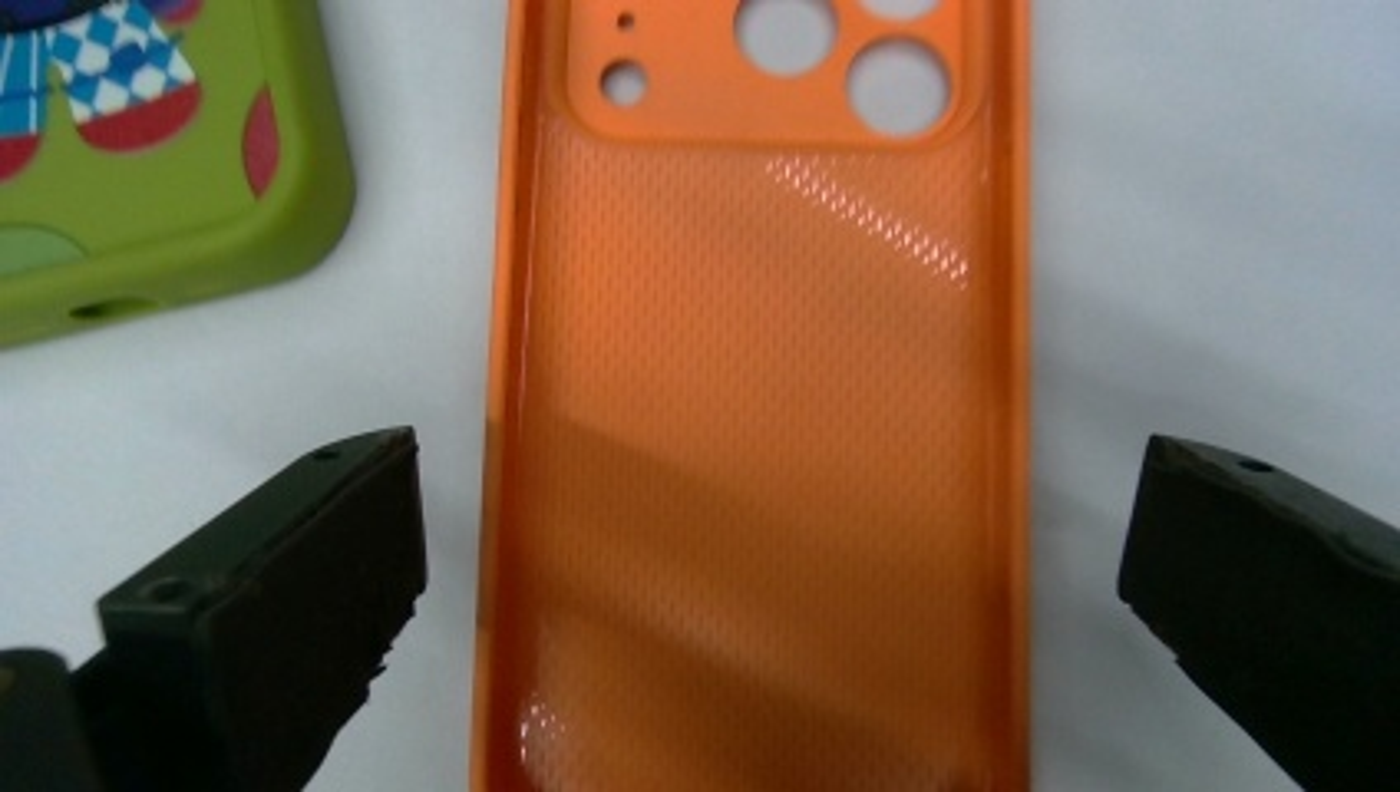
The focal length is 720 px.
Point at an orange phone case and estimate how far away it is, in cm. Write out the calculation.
Location: (751, 430)
Edge pixels: (490, 395), (1025, 395)
Size in pixels = 1025 - 490 = 535 px
Real size: about 7.7 cm
Distance from the camera = focal length * real size / size in pixels = 720 * 7.7 / 535 = 10.4 cm
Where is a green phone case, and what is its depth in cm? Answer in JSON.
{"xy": [150, 150], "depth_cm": 10.4}
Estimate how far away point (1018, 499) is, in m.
0.101
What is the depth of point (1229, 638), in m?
0.071
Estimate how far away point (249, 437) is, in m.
0.110
